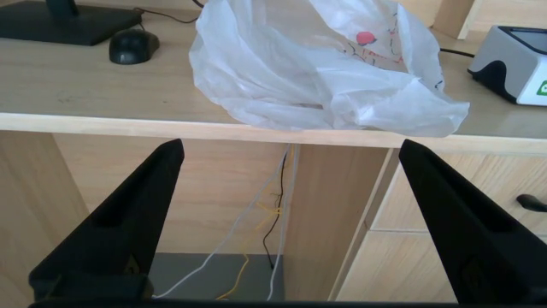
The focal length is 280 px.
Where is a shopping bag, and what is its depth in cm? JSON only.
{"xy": [299, 59], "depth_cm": 19.0}
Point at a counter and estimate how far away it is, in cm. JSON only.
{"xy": [85, 102], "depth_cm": 27.8}
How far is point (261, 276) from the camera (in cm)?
106.8
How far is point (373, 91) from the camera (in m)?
0.18
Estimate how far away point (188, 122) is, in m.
0.26
